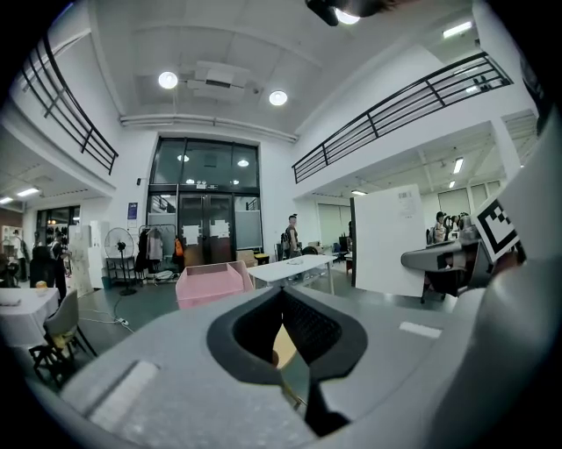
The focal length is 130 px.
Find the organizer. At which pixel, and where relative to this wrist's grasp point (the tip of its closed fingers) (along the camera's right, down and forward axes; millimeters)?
(209, 285), offset (-374, 282, 494)

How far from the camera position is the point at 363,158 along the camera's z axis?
2427 mm

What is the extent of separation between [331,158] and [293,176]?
180.0 cm

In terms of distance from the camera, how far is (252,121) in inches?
153.11

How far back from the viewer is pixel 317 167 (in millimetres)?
3769

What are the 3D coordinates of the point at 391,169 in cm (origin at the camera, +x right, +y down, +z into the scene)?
(280.7, -131.1, 260.3)

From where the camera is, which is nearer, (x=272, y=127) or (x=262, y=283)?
(x=262, y=283)

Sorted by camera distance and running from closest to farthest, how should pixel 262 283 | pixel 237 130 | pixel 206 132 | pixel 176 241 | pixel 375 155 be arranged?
pixel 262 283 < pixel 375 155 < pixel 176 241 < pixel 206 132 < pixel 237 130

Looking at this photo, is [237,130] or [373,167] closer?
[373,167]

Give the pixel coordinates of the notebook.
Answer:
[388, 239]

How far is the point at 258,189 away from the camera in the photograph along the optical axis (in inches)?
172.34

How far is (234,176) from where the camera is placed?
4.070m

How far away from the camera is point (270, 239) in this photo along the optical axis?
4.167 metres

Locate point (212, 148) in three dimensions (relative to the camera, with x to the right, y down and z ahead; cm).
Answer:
(-222.3, -245.2, 381.4)

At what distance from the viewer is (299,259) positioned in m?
1.827

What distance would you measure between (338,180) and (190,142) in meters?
4.737

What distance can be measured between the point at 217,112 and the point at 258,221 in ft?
12.513

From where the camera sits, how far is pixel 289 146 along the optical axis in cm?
492.4

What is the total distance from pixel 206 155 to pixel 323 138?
370.4cm
